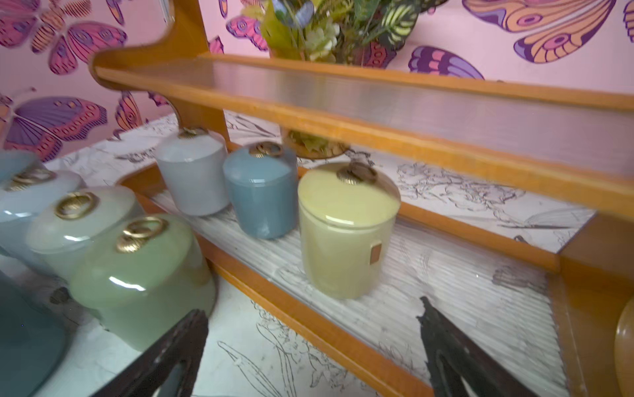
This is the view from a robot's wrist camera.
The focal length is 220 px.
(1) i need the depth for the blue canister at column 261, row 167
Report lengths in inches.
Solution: Approximately 8.3 in.
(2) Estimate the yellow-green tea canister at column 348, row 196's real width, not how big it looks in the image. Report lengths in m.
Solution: Approximately 0.072 m.
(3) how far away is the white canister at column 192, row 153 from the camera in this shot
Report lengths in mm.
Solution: Approximately 236 mm.
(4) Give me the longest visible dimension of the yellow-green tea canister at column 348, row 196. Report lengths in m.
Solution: Approximately 0.113 m.
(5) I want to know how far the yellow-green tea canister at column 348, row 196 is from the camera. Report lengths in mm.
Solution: Approximately 160 mm.
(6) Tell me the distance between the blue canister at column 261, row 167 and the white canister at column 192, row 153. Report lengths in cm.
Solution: Approximately 8.4 cm.
